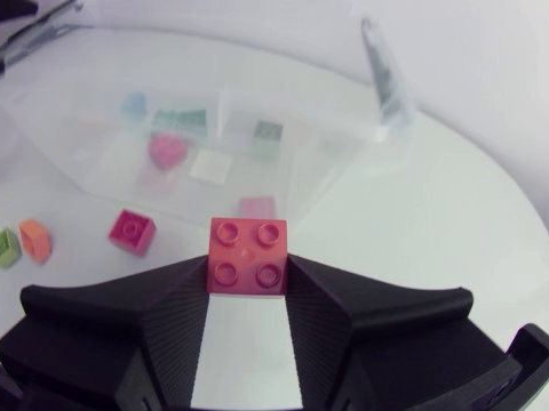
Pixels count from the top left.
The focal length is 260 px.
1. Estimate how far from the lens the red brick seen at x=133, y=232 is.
8.0 in
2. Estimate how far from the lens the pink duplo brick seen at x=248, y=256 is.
3.8 in
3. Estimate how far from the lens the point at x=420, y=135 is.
15.0 in
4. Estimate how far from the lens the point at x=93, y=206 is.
8.9 in
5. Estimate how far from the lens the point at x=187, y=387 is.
2.6 in
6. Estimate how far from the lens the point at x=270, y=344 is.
7.5 in
